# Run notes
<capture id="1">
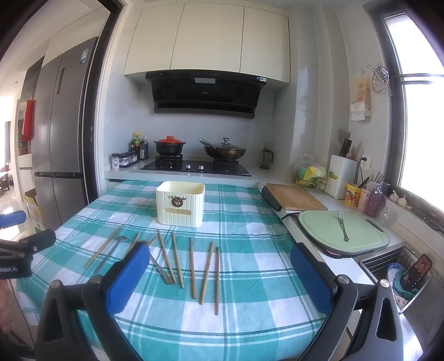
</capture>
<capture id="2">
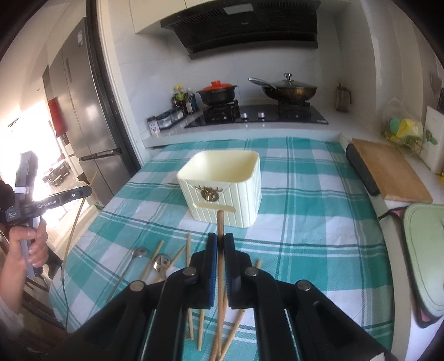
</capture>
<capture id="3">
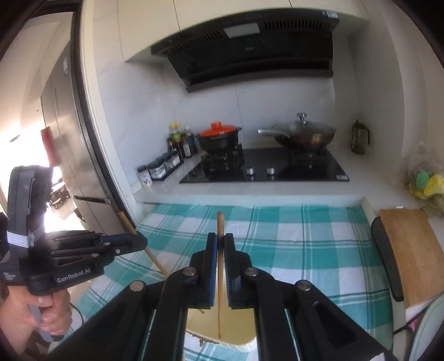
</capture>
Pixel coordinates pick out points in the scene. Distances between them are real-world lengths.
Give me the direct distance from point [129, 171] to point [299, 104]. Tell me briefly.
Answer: About 102.2 cm.
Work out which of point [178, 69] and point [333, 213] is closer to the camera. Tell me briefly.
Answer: Point [333, 213].
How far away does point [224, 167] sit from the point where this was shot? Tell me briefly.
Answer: Depth: 83.6 cm.
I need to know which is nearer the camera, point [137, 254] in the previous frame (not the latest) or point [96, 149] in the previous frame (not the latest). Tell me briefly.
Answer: point [137, 254] in the previous frame (not the latest)
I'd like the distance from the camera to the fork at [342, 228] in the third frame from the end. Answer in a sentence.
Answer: The depth is 47.0 cm.
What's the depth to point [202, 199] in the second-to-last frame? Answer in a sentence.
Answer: It's about 35.3 cm away.
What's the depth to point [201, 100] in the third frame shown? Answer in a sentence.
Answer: The camera is 100.9 cm from point [201, 100] in the third frame shown.
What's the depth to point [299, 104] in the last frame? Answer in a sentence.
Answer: I'd say 83.0 cm.
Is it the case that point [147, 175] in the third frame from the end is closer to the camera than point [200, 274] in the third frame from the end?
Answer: Nope.
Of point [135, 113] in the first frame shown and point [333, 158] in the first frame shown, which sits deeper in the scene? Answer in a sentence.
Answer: Point [135, 113] in the first frame shown is deeper.
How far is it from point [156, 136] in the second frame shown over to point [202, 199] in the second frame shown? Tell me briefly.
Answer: Straight line: 69.3 cm.
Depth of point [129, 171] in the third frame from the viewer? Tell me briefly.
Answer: Approximately 78.9 cm.
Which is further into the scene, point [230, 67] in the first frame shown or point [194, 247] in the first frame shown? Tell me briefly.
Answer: Point [230, 67] in the first frame shown, I'd say.
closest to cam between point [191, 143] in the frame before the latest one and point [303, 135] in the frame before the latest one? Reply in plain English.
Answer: Point [303, 135] in the frame before the latest one, by the look of it.
